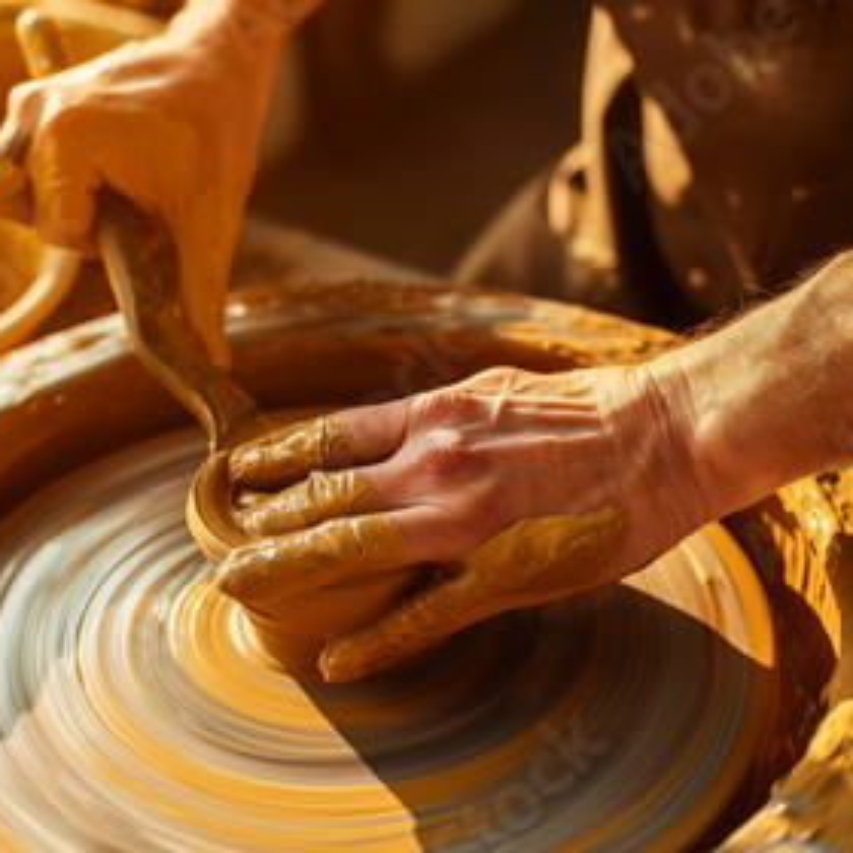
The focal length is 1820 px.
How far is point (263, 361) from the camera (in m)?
0.71
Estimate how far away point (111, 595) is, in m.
0.65
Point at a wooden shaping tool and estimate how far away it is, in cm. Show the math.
Pixel: (147, 287)
Edge pixels: (19, 19), (226, 449)
Apparent size = sqrt((226 - 19)^2 + (449 - 19)^2) = 477 px
Actual size: about 17.4 cm
Depth = focal length * actual size / apparent size = 1820 * 17.4 / 477 = 66.4 cm
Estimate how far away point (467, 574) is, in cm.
55.8
